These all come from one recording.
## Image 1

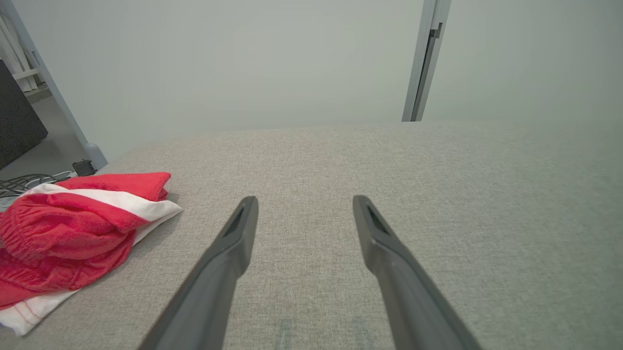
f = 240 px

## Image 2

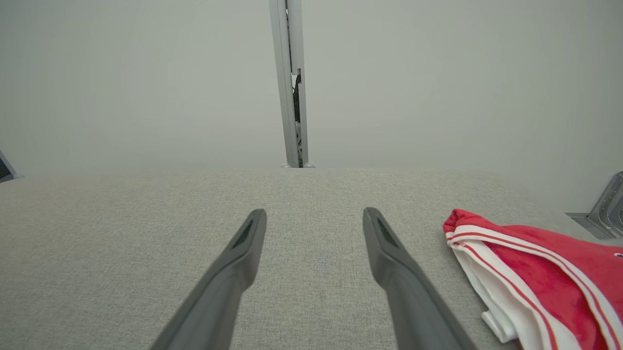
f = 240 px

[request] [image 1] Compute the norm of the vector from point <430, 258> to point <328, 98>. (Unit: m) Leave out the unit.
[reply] 0.571
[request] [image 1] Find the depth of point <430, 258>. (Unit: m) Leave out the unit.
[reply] 0.185
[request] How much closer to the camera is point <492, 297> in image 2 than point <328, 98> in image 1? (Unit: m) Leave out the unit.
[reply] 0.486
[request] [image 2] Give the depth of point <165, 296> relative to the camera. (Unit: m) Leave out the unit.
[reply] 0.206
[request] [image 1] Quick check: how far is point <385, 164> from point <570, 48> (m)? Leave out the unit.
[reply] 0.764
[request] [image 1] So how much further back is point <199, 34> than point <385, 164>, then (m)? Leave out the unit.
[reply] 0.268
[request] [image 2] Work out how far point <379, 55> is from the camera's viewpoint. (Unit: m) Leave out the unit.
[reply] 0.574
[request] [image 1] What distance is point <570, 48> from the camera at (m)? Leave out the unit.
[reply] 0.597
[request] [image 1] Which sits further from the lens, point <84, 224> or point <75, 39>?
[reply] point <75, 39>
